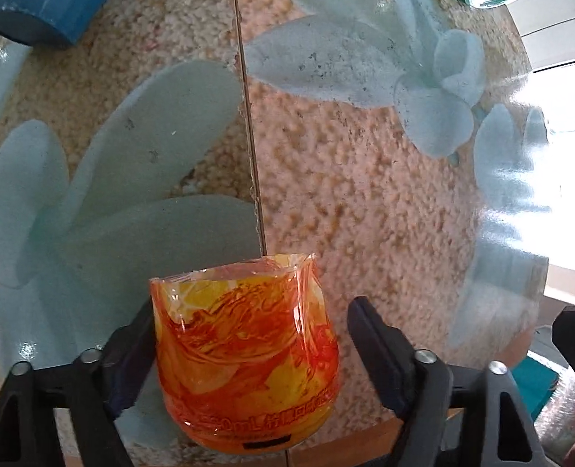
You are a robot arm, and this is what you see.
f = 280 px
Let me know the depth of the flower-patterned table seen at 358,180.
0.122 meters.
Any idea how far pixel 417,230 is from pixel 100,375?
0.150 meters.
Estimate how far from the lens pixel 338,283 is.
0.127 meters.
